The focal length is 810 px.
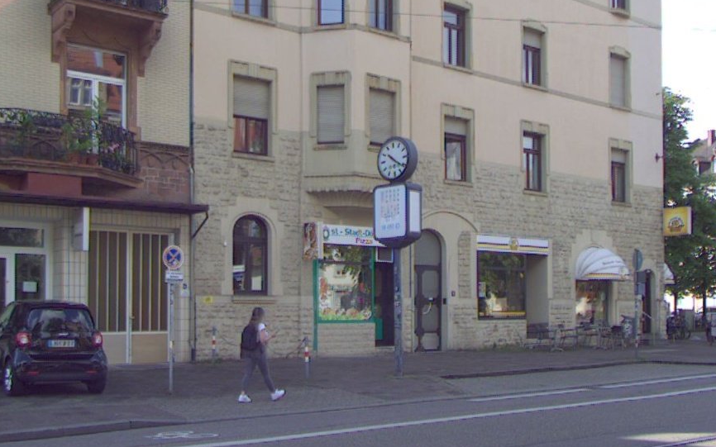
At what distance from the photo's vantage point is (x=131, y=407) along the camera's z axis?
1173cm

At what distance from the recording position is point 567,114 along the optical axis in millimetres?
30265

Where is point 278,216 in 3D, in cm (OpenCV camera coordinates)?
(-214, -16, 2151)

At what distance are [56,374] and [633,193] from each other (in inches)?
995

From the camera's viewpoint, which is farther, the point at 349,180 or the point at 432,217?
the point at 432,217

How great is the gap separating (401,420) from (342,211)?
1248cm

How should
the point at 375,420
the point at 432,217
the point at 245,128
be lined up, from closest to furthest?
1. the point at 375,420
2. the point at 245,128
3. the point at 432,217

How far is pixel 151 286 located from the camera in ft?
62.9

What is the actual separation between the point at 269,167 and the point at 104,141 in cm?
500

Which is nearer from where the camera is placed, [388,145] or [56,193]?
[56,193]

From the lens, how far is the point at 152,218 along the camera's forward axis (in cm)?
1910

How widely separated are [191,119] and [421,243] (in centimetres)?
867

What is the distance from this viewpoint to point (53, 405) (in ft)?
37.3

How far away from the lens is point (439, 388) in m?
15.9

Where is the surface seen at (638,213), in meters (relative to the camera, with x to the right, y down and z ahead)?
(10.68, -0.30, 32.84)

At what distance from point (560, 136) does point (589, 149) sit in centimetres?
166

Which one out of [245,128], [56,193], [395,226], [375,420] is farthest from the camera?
[245,128]

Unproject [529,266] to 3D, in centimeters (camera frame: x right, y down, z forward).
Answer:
(590, 146, 2911)

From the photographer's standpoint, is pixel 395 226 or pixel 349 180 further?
pixel 349 180

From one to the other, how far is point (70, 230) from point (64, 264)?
29.9 inches

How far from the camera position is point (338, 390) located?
15.0 m

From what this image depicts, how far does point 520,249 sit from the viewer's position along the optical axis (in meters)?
29.3

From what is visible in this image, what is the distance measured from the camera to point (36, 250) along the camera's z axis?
18.8 m
